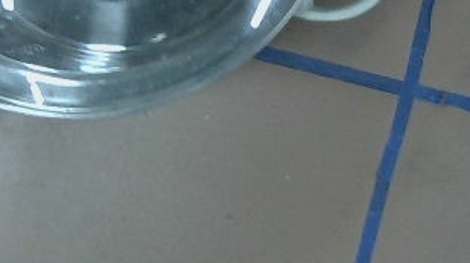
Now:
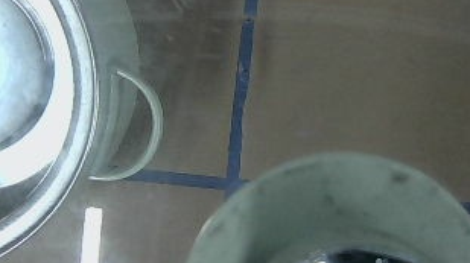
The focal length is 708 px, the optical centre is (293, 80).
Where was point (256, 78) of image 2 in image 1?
out of view
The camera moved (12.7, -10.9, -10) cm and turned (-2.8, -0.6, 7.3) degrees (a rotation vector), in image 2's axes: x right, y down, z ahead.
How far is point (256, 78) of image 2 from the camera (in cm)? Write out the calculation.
Match in image 1: out of view, so can't triangulate
Depth by eye ≈ 54.3 cm
